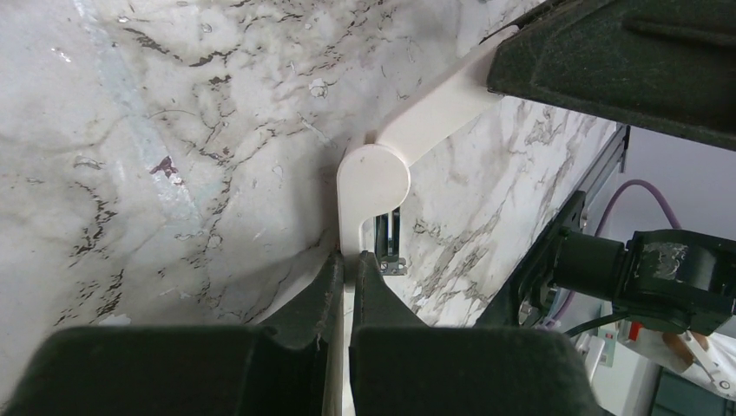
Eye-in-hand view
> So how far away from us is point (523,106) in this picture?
0.288 meters, roughly.
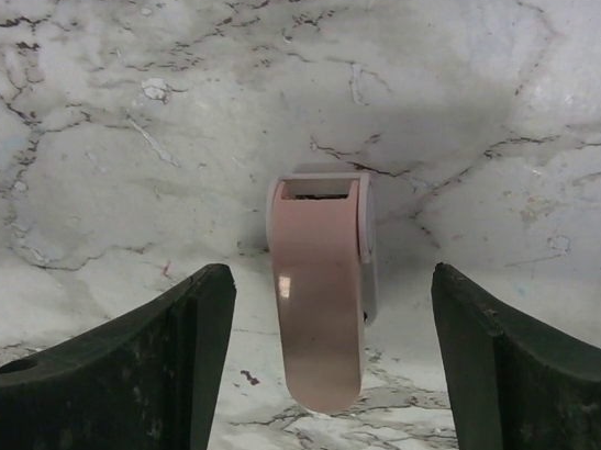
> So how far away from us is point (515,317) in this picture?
0.094 meters, roughly.
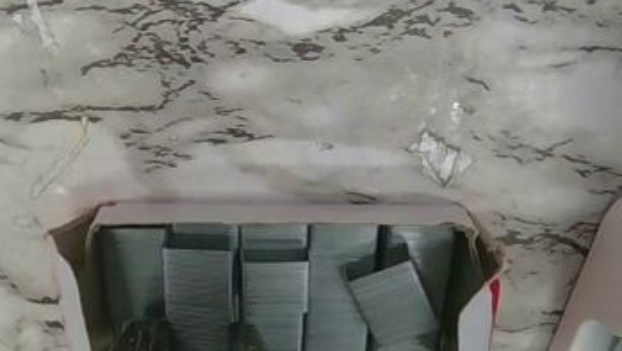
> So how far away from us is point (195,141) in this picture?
0.140 meters, roughly.
